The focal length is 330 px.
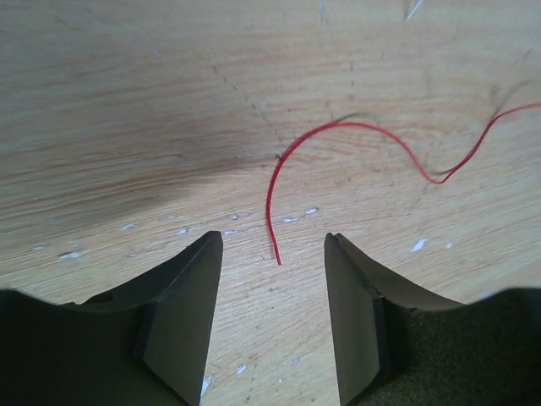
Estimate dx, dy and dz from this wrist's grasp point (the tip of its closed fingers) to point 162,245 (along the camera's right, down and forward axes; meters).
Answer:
(-0.050, 0.004, 0.023)

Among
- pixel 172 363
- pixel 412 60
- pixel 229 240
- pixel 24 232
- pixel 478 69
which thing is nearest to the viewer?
pixel 172 363

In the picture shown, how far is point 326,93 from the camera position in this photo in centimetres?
19.2

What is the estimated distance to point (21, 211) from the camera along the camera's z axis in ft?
0.469

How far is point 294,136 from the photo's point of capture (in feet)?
0.624

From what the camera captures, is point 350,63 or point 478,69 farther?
point 478,69

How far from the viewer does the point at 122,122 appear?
0.497 ft

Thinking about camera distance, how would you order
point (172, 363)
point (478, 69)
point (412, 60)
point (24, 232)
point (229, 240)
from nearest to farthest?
point (172, 363), point (24, 232), point (229, 240), point (412, 60), point (478, 69)

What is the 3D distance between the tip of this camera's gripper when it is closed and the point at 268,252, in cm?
5.2

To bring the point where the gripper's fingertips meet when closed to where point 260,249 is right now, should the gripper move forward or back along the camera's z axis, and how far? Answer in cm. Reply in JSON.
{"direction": "forward", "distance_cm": 4.8}

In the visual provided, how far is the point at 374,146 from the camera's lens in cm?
21.5

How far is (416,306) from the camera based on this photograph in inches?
2.65

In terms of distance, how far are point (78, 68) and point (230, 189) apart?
8.8 centimetres

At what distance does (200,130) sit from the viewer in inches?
6.59

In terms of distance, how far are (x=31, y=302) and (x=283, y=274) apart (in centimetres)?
17.7

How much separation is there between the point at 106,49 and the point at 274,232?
0.125 meters

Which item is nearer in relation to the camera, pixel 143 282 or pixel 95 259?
pixel 143 282

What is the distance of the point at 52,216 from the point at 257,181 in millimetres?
100

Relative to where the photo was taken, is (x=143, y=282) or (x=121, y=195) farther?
(x=121, y=195)

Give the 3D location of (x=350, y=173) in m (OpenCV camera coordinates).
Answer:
(0.051, -0.019, 0.212)

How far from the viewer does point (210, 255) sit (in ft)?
0.393

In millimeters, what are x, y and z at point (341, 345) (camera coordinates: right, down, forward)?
(23, 47, 108)

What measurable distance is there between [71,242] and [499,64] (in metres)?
0.308

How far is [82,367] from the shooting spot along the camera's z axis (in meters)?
0.047

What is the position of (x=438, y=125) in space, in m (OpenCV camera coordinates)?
(0.120, -0.056, 0.235)

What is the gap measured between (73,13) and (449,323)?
0.552 ft

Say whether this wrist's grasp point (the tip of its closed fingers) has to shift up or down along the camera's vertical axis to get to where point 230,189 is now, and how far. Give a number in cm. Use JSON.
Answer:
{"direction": "up", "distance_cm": 2.6}
